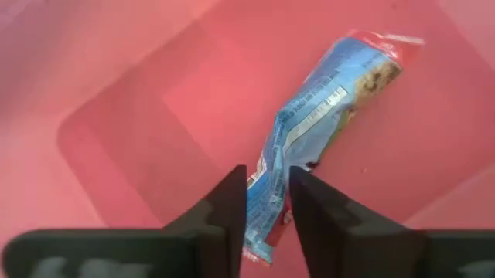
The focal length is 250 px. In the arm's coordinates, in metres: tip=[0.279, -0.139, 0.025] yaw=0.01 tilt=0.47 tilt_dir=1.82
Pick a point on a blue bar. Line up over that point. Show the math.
Blue bar: pixel (309, 131)
Going straight down, the gripper lands at: (270, 181)
Gap right in the picture ≈ 0.018 m
Gap up in the picture ≈ 0.023 m
Picture right, in the arm's axes = (cos(yaw), sin(yaw)) = (cos(0.01), sin(0.01)) = (1.000, 0.010)
Picture up, in the arm's axes = (-sin(yaw), cos(yaw)) = (-0.010, 1.000)
Move = gap right × picture right + gap up × picture up = 0.018 × (1.000, 0.010) + 0.023 × (-0.010, 1.000) = (0.018, 0.023) m
Target = tip + move = (0.279, -0.139) + (0.018, 0.023) = (0.297, -0.116) m
Length of the move = √(0.018² + 0.023²) = 0.029 m
Lined up already (within 0.02 m)? 0.029 ≥ 0.02, so no
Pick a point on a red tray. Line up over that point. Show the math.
Red tray: pixel (117, 93)
Going straight down, the gripper lands at: (270, 181)
Gap right in the picture ≈ -0.100 m
Gap up in the picture ≈ 0.055 m
Picture right, in the arm's axes = (cos(yaw), sin(yaw)) = (cos(0.01), sin(0.01)) = (1.000, 0.010)
Picture up, in the arm's axes = (-sin(yaw), cos(yaw)) = (-0.010, 1.000)
Move = gap right × picture right + gap up × picture up = -0.100 × (1.000, 0.010) + 0.055 × (-0.010, 1.000) = (-0.101, 0.054) m
Target = tip + move = (0.279, -0.139) + (-0.101, 0.054) = (0.178, -0.085) m
Length of the move = √((-0.101)² + 0.054²) = 0.115 m
Lined up already (within 0.02 m)? 0.115 ≥ 0.02, so no
